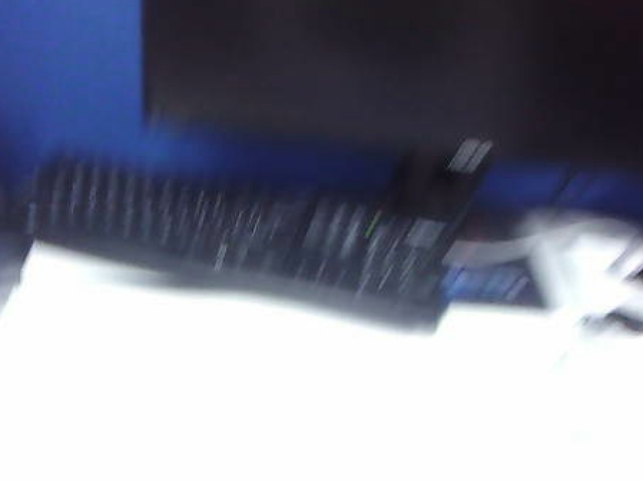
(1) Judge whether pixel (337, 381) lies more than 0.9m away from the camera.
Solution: No
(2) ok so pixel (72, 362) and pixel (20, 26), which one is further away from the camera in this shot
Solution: pixel (20, 26)
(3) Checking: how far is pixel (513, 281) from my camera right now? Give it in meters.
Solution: 0.684
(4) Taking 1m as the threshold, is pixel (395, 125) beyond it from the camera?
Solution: No
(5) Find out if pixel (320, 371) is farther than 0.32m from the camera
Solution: Yes
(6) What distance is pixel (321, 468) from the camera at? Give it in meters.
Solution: 0.468
